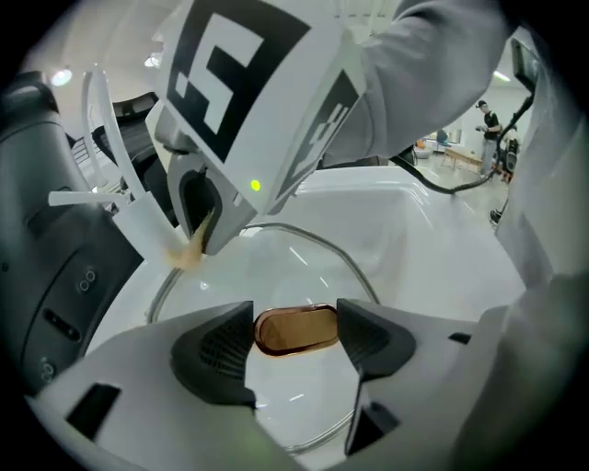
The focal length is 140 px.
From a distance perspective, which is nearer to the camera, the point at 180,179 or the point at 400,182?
the point at 180,179

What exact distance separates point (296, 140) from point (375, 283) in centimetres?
28.7

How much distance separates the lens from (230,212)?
0.12m

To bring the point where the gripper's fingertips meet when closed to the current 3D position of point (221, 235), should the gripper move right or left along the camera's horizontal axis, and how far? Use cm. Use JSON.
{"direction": "left", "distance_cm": 8.1}

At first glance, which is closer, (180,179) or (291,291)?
(180,179)

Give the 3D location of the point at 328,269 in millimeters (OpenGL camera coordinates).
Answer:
(71, -74, -283)

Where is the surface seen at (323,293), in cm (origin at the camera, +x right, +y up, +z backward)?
(5.8, -11.9, -26.1)

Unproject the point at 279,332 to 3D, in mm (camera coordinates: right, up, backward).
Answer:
(-8, -53, -65)

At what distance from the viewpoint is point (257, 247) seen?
274mm

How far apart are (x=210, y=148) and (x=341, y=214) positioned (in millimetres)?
246

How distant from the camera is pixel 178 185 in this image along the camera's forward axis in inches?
4.42

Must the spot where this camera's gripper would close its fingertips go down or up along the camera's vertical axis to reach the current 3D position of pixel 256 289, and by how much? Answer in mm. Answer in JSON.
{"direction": "down", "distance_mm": 53}

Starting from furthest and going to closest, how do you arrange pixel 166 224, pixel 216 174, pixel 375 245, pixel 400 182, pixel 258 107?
pixel 375 245
pixel 400 182
pixel 166 224
pixel 216 174
pixel 258 107

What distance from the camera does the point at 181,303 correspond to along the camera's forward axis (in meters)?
0.14

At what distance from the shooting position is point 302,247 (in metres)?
0.31

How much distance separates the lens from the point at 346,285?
0.26 metres

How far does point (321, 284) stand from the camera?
0.891 ft

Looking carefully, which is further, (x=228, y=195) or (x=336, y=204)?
(x=336, y=204)

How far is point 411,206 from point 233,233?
26.8cm

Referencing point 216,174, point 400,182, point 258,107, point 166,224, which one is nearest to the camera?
point 258,107

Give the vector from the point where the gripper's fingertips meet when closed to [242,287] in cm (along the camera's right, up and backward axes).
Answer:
(-9.9, -4.0, -11.6)

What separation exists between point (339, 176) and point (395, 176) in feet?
0.37

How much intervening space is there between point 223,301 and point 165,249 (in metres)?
0.11

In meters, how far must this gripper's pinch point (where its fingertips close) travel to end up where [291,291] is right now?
0.18

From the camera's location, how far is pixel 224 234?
0.13 meters

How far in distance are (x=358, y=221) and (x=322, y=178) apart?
0.11 meters

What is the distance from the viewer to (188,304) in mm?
145
